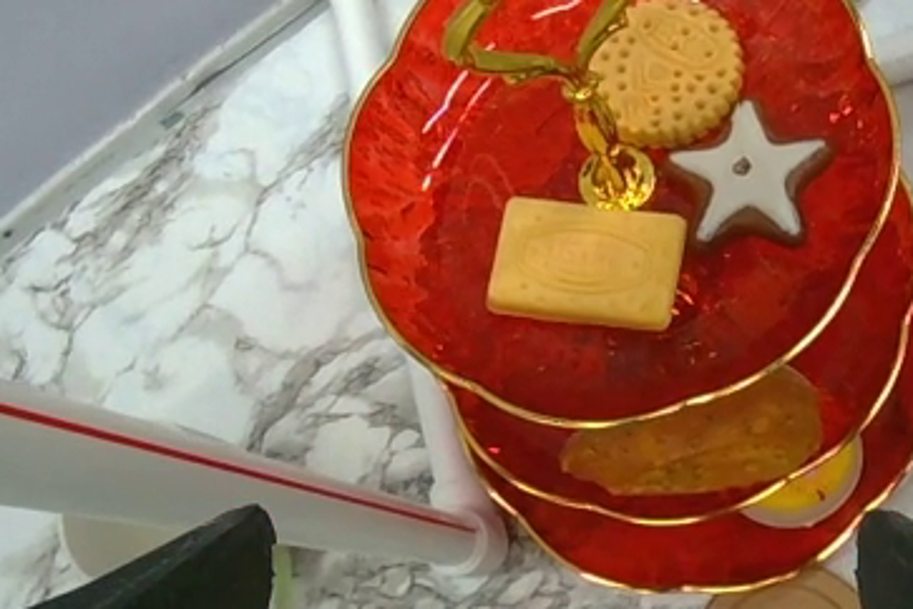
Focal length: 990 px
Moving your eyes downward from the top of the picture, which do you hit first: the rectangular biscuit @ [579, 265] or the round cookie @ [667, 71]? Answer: The round cookie.
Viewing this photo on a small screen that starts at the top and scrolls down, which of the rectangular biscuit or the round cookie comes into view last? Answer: The rectangular biscuit.
